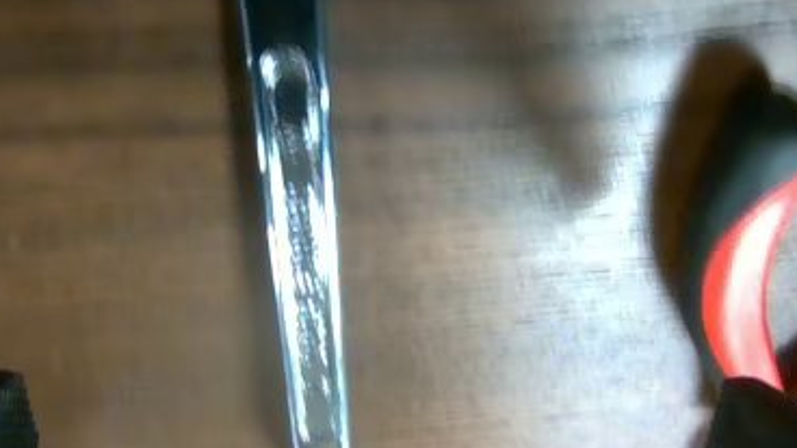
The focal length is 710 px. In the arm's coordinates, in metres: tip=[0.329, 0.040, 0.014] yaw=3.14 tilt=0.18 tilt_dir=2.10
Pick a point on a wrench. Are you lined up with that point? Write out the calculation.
Wrench: pixel (291, 200)
Spot straight below the gripper: (356, 286)
Error right in the picture ≈ -0.009 m
Error up in the picture ≈ 0.022 m
Picture right, in the arm's axes = (cos(yaw), sin(yaw)) = (cos(3.14), sin(3.14)) = (-1.000, 0.002)
Picture up, in the arm's axes = (-sin(yaw), cos(yaw)) = (-0.002, -1.000)
Move = error right * picture right + error up * picture up = -0.009 * (-1.000, 0.002) + 0.022 * (-0.002, -1.000) = (0.009, -0.022) m
Target = tip + move = (0.329, 0.040) + (0.009, -0.022) = (0.338, 0.018) m
Length of the move = sqrt(0.009^2 + (-0.022)^2) = 0.024 m
Lined up (within 0.02 m)? 0.024 >= 0.02, so no
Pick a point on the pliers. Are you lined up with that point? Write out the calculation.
Pliers: pixel (737, 278)
Spot straight below the gripper: (356, 286)
Error right in the picture ≈ 0.056 m
Error up in the picture ≈ 0.009 m
Picture right, in the arm's axes = (cos(yaw), sin(yaw)) = (cos(3.14), sin(3.14)) = (-1.000, 0.002)
Picture up, in the arm's axes = (-sin(yaw), cos(yaw)) = (-0.002, -1.000)
Move = error right * picture right + error up * picture up = 0.056 * (-1.000, 0.002) + 0.009 * (-0.002, -1.000) = (-0.056, -0.009) m
Target = tip + move = (0.329, 0.040) + (-0.056, -0.009) = (0.273, 0.031) m
Length of the move = sqrt((-0.056)^2 + (-0.009)^2) = 0.057 m
Lined up (within 0.02 m)? 0.057 >= 0.02, so no
